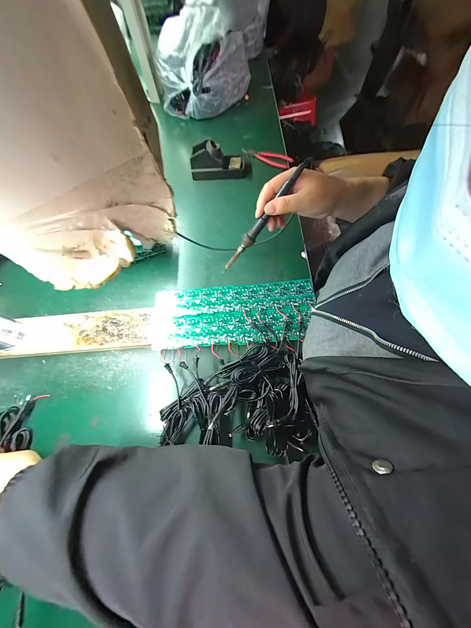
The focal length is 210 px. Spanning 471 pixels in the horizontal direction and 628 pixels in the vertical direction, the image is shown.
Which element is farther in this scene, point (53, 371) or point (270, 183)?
point (53, 371)

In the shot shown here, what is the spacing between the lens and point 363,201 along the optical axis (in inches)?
14.37

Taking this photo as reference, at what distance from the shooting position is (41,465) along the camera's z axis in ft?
0.783

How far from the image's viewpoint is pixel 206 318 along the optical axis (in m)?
0.430

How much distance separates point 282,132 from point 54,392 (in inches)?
54.29

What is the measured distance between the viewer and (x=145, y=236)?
124 mm

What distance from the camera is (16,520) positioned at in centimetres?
19.5

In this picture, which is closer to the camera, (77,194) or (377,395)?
(77,194)

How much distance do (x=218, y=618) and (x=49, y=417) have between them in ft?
1.351

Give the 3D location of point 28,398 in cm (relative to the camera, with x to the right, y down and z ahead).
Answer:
(-37.9, 15.4, 39.0)

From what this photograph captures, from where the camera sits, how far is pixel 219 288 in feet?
1.491

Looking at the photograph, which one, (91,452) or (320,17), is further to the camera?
(320,17)

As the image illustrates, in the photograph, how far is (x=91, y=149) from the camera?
91 mm

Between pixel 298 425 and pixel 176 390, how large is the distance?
218 millimetres

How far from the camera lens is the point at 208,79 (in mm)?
734

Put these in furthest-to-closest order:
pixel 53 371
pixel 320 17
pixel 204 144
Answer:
1. pixel 320 17
2. pixel 204 144
3. pixel 53 371

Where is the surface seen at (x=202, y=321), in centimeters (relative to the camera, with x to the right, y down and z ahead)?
(-6.5, 1.5, 42.8)

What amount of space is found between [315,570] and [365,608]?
24 mm

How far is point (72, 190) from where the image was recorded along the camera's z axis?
96mm

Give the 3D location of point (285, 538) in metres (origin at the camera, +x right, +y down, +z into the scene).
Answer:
(0.031, 0.140, 0.133)

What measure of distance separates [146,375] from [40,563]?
0.826 ft

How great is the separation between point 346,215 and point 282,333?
9.57 inches

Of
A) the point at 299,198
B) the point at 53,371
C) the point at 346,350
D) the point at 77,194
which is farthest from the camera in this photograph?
the point at 53,371
